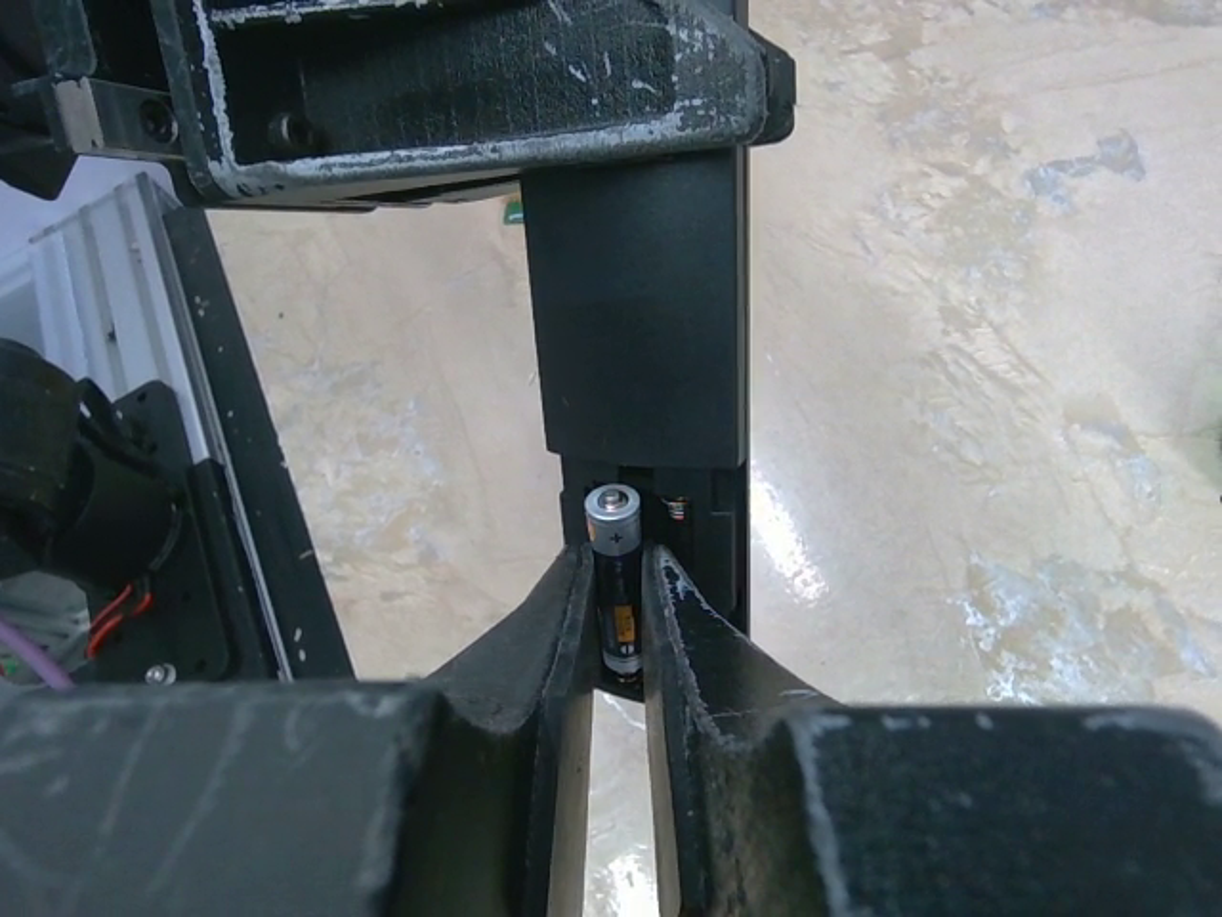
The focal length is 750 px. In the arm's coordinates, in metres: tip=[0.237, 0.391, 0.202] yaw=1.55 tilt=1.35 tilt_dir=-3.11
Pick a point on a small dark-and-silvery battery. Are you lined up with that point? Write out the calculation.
Small dark-and-silvery battery: at (613, 507)
Going straight down, the gripper lands at: (619, 560)
Gap right in the picture ≈ 0.004 m
Gap up in the picture ≈ 0.003 m
Picture right, in the arm's axes = (cos(yaw), sin(yaw)) = (cos(1.55), sin(1.55)) = (0.021, 1.000)
Picture up, in the arm's axes = (-sin(yaw), cos(yaw)) = (-1.000, 0.021)
Move = gap right × picture right + gap up × picture up = 0.004 × (0.021, 1.000) + 0.003 × (-1.000, 0.021) = (-0.003, 0.004) m
New position = tip + move = (0.237, 0.391) + (-0.003, 0.004) = (0.234, 0.395) m
Length of the move = √((-0.003)² + 0.004²) = 0.005 m
Lined up (within 0.02 m)? 0.005 < 0.02, so yes
